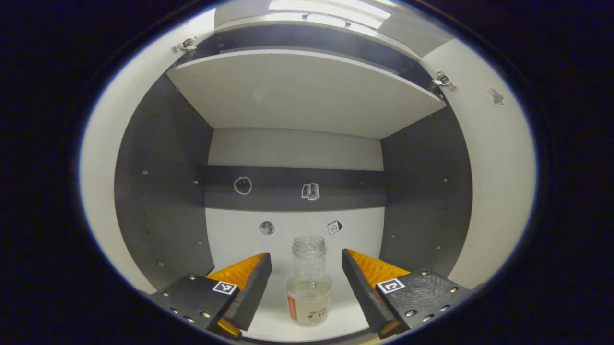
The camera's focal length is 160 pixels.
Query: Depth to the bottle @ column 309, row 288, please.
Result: The depth is 14.5 cm.
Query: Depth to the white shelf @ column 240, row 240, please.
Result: The depth is 34.6 cm.
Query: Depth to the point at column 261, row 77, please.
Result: The depth is 19.5 cm.
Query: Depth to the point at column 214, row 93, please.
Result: The depth is 21.6 cm.
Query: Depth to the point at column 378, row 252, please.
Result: The depth is 41.8 cm.
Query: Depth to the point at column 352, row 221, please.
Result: The depth is 41.2 cm.
